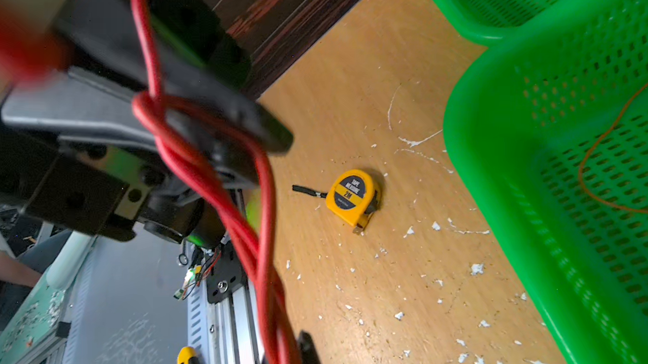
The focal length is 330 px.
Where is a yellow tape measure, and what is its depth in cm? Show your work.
Location: (353, 200)
Endpoints: (339, 216), (373, 180)
Apparent size = sqrt((373 - 339)^2 + (216 - 180)^2) = 50 px
True size ≈ 5.4 cm
Distance from the camera = focal length * true size / apparent size = 330 * 5.4 / 50 = 35.6 cm
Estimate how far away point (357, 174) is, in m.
0.38
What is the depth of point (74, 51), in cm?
9.7
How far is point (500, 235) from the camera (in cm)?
18.9
